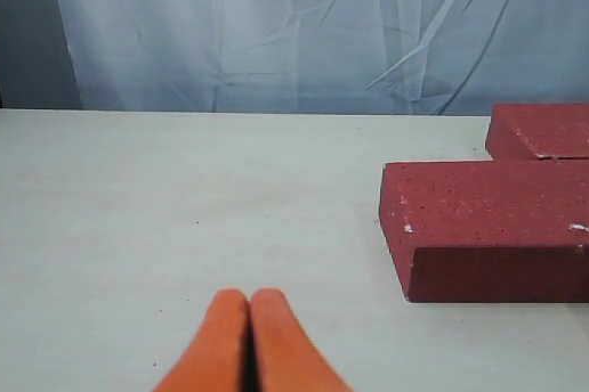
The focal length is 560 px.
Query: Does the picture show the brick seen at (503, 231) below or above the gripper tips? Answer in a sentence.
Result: In the picture, the brick seen at (503, 231) is above the gripper tips.
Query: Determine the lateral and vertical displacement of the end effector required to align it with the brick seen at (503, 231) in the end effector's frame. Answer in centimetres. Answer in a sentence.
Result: The alignment correction needed for the brick seen at (503, 231) in the end effector's frame is 17.3 cm to the right and 9.1 cm down.
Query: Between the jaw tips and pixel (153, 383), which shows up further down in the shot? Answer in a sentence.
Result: In the shot, pixel (153, 383) appears further down.
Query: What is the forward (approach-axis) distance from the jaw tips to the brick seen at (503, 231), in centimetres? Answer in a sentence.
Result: To be level with the brick seen at (503, 231), the gripper must still advance 24.4 cm.
